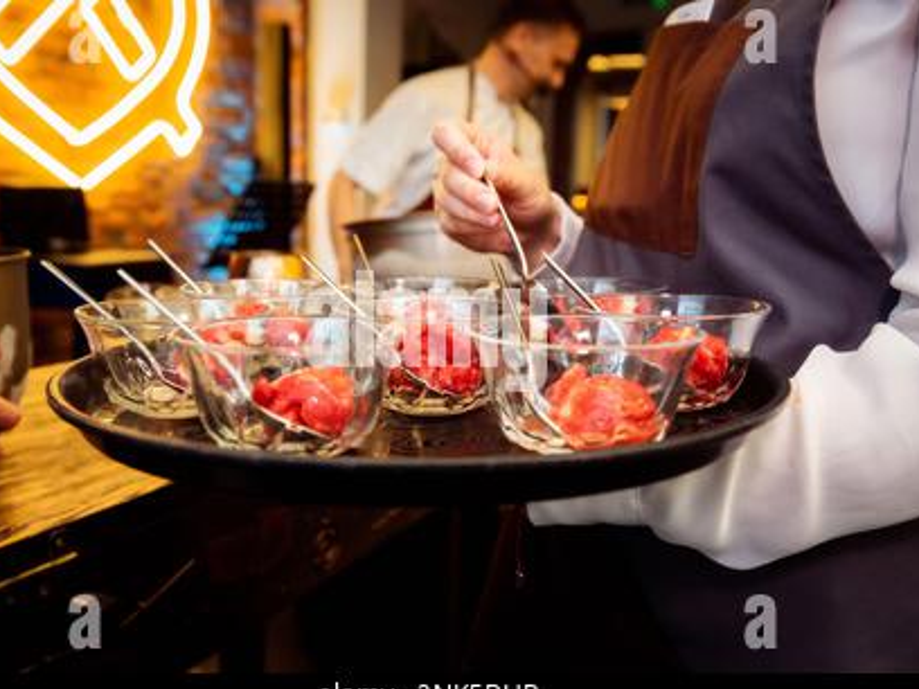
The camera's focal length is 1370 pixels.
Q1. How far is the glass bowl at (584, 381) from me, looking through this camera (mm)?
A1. about 722 mm

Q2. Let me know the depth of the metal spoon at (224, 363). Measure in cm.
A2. about 70.6 cm

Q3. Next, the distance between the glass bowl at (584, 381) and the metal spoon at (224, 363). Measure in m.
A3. about 0.189 m

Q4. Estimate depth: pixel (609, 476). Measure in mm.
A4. about 650 mm

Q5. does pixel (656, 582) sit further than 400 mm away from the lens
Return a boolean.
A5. true

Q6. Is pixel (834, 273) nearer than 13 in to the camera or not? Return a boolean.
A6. false

